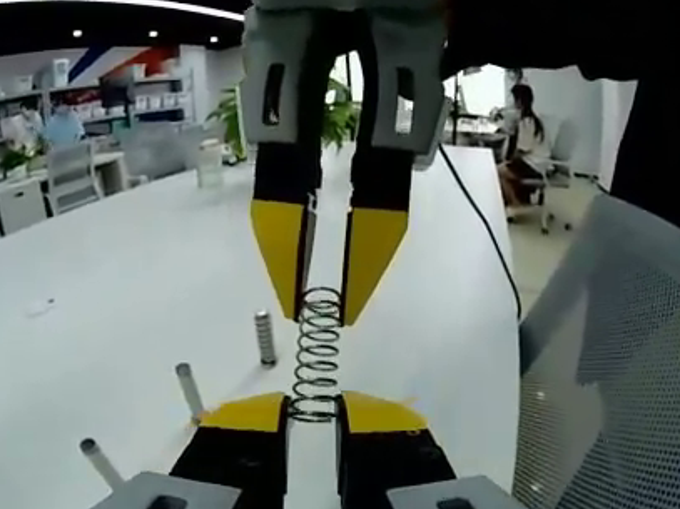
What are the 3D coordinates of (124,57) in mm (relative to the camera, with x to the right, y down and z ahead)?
(-3575, -3253, 4418)

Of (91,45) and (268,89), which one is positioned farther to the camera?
(91,45)

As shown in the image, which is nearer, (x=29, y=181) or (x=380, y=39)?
(x=380, y=39)

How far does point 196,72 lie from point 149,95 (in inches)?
44.13

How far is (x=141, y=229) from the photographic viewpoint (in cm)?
68.4

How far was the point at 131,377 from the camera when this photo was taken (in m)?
0.281

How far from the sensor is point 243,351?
0.331 meters

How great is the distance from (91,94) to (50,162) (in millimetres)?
2789

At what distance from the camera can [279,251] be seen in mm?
130

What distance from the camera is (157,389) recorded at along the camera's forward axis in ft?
0.892

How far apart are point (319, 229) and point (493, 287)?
33.5cm

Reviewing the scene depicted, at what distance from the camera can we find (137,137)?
7.073 feet

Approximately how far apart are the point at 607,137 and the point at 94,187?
5.829 m

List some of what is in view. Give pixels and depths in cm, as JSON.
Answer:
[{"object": "ribbed-looking pin", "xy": [268, 337], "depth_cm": 30.3}]

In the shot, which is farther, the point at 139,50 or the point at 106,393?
the point at 139,50

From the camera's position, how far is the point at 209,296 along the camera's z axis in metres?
0.428

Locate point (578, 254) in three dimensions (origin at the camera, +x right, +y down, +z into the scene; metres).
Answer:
(0.237, 0.004, 0.293)

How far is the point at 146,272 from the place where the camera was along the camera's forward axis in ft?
1.603
